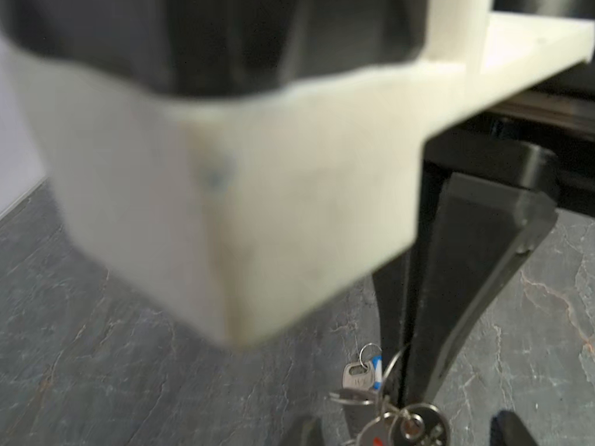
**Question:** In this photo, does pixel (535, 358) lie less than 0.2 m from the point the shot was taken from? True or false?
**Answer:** false

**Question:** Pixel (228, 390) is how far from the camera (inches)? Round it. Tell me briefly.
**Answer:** Pixel (228, 390) lies at roughly 13 in from the camera.

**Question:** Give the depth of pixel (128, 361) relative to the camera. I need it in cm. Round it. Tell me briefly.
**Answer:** Along the camera's viewing axis, pixel (128, 361) is 37 cm out.

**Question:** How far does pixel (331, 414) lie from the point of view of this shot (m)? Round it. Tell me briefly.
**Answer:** Relative to the camera, pixel (331, 414) sits at a depth of 0.28 m.

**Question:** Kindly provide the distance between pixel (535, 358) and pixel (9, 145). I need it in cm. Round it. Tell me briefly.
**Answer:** The vector from pixel (535, 358) to pixel (9, 145) has a length of 63 cm.

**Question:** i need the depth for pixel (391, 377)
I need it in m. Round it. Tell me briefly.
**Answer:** Pixel (391, 377) has a depth from the camera of 0.12 m.

